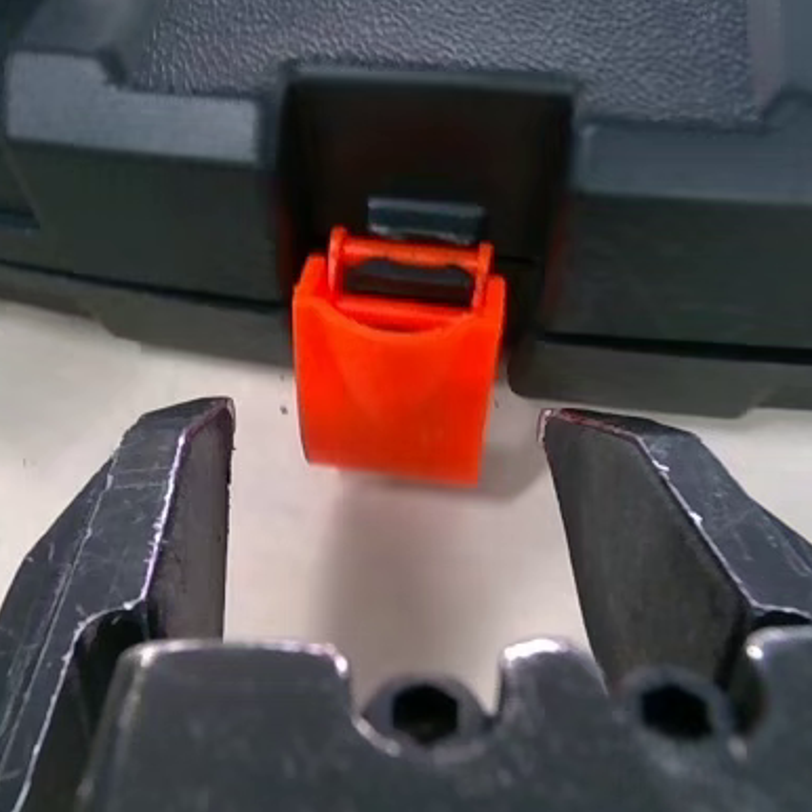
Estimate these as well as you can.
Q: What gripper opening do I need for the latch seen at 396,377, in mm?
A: 29
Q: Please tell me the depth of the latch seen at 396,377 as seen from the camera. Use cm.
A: 11.4
